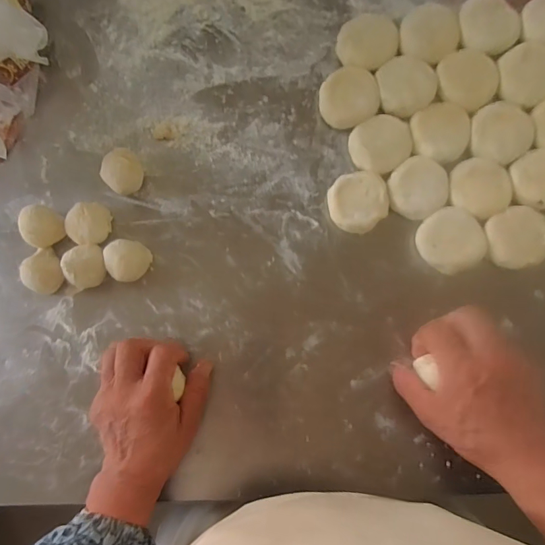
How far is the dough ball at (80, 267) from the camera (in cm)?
42.8
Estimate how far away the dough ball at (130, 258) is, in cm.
42.5
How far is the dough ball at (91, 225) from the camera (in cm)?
43.1
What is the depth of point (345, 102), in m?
0.418
